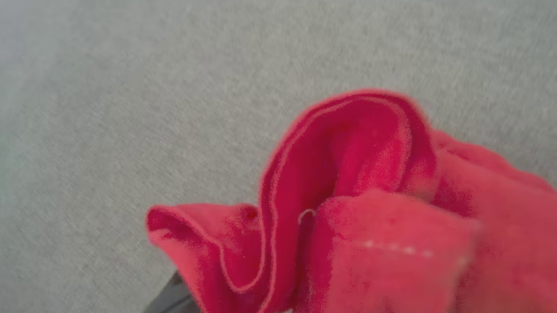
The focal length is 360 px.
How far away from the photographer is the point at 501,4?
17.3cm

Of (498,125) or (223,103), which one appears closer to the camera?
(498,125)

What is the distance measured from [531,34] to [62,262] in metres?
0.269

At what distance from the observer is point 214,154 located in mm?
189

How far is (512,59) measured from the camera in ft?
0.516

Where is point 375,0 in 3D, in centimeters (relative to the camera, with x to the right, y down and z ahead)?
(5.3, -8.6, 19.9)

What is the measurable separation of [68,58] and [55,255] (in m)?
0.152

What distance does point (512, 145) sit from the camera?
14.1 centimetres

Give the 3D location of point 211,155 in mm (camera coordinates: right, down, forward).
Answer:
(-34, 0, 190)

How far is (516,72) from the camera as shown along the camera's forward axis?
0.505 ft

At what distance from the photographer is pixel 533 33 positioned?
16.0cm

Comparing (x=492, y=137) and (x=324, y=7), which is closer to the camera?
(x=492, y=137)

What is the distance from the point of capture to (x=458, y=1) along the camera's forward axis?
0.595ft

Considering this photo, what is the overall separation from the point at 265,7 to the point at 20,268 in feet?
0.716

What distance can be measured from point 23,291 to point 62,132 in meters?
0.102

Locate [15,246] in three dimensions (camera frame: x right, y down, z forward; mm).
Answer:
(-165, 57, 228)

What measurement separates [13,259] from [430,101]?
0.846 feet

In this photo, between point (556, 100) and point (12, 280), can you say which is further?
point (12, 280)

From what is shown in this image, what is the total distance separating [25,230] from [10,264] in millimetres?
22

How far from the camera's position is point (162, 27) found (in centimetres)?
25.2

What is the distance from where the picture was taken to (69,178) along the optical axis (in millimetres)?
226
